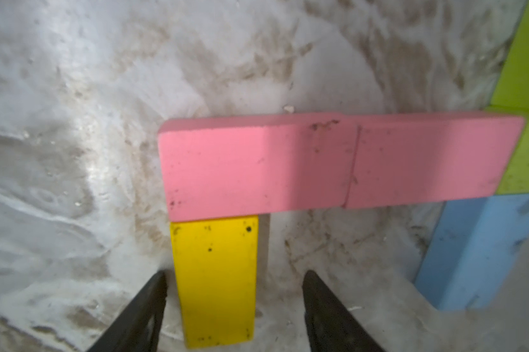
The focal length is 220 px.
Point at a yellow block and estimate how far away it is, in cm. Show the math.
Location: (215, 280)
Edges: (177, 286), (256, 279)
Span in the image = √((256 - 177)² + (286 - 279)²) = 79 px
Real span ≈ 3.0 cm
Depth = focal length × real span / span in the image = 220 × 3.0 / 79 = 8.4 cm
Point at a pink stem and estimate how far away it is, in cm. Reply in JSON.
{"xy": [331, 163], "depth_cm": 6.9}
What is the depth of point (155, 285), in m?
0.08
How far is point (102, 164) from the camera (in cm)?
7.6
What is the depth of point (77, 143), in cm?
7.2
